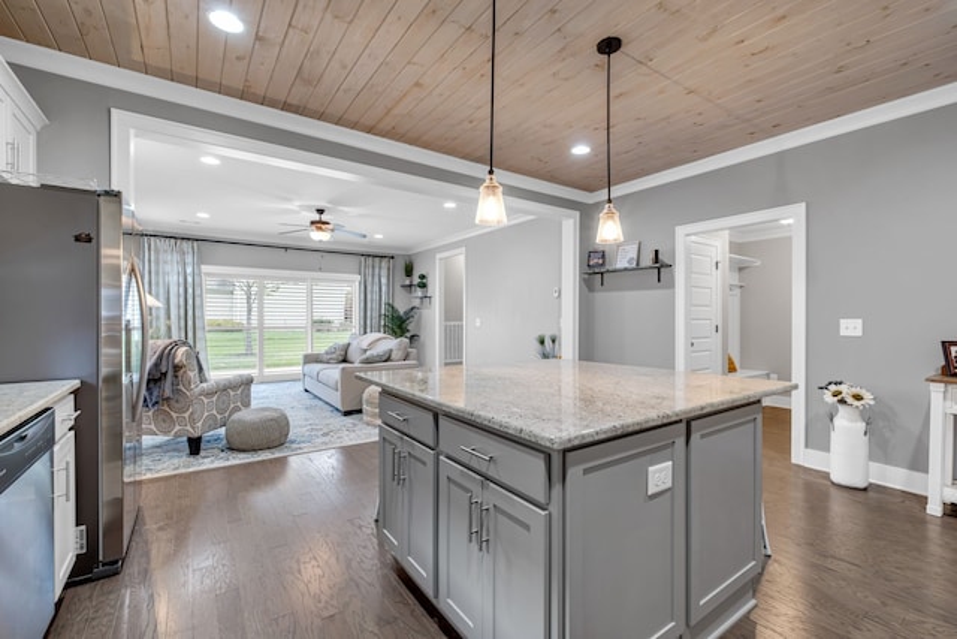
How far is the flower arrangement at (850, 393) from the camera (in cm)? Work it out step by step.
Endpoints: (818, 389), (875, 399)
True span ≈ 39.6 cm
Span in pixels = √((875 − 818)² + (399 − 389)²) = 58 px
Focal length ≈ 430 px
Depth = focal length × true span ÷ span in pixels = 430 × 39.6 ÷ 58 = 293.6 cm
